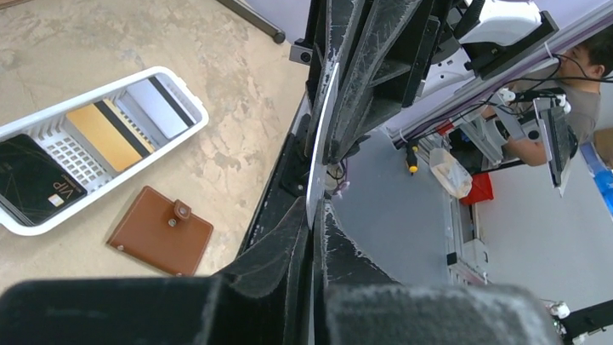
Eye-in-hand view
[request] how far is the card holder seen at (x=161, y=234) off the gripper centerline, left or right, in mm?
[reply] 198 mm left.
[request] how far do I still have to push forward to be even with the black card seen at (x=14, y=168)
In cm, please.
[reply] Estimated 13.3 cm.
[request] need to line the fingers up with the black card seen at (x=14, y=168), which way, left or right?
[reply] Left for the black card seen at (x=14, y=168).
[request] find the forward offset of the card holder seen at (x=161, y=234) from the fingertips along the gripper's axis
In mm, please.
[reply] It's 130 mm.
